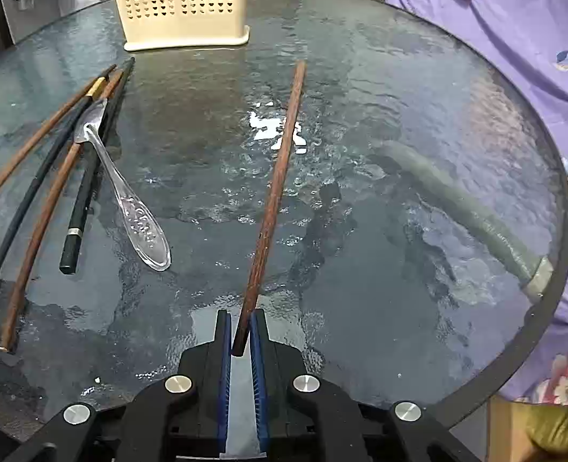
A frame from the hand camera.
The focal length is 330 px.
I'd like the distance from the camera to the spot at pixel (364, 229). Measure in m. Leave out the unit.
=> 0.168
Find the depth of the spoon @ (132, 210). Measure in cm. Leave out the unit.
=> 16.1
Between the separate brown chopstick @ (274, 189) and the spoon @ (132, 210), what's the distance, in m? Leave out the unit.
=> 0.077
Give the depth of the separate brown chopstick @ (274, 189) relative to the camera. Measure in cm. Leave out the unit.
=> 17.5
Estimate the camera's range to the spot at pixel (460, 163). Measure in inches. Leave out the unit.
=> 8.4
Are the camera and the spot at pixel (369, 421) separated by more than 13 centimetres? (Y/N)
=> N.
